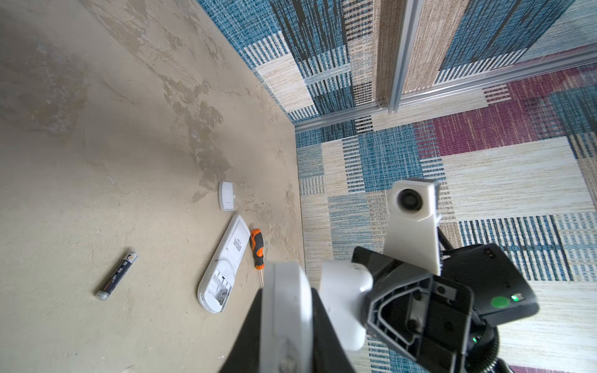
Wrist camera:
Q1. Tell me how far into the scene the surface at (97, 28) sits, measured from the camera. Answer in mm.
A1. Approximately 218 mm

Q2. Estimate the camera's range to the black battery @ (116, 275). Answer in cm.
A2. Approximately 19.7 cm

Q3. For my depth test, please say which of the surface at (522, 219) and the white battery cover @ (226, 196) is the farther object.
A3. The surface at (522, 219)

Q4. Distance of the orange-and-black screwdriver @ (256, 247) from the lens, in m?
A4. Approximately 0.430 m

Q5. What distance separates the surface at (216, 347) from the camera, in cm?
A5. Approximately 31.5 cm

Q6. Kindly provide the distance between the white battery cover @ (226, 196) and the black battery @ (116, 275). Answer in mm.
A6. Approximately 197 mm

